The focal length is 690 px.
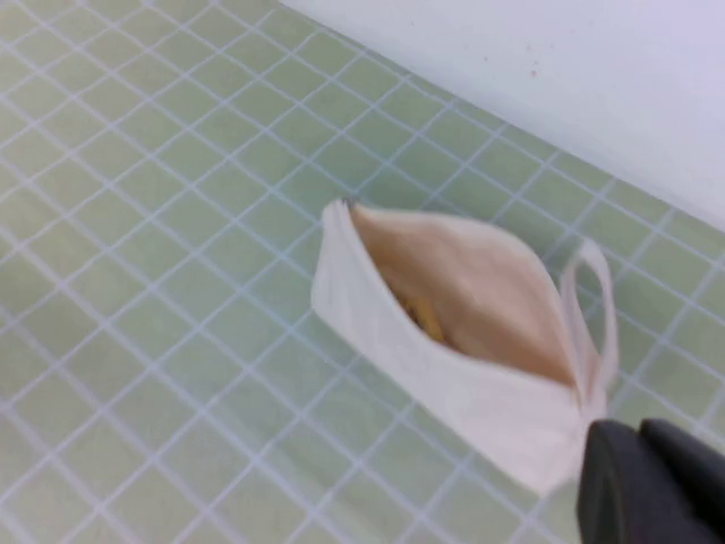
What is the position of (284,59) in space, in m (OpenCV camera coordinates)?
(-0.069, -0.208, 0.632)

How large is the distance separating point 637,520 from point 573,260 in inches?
17.72

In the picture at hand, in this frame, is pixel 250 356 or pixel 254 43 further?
pixel 254 43

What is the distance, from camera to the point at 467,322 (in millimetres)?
473

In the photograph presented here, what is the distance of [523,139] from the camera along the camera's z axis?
0.585m

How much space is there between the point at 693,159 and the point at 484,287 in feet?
0.658

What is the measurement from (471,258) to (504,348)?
7.2 centimetres

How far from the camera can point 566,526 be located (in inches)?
16.45

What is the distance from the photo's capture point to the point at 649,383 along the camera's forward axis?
46.8cm

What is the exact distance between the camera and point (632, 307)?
0.499 metres

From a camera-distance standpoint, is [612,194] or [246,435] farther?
[612,194]

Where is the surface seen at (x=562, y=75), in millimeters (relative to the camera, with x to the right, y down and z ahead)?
(156, -163, 533)

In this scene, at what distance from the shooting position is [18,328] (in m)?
0.484

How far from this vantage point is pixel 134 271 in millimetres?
510

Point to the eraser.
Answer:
[423, 316]

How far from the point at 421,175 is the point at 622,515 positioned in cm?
49.0

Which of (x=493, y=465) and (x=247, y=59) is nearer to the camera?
(x=493, y=465)

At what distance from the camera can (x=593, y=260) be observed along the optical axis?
0.517 m
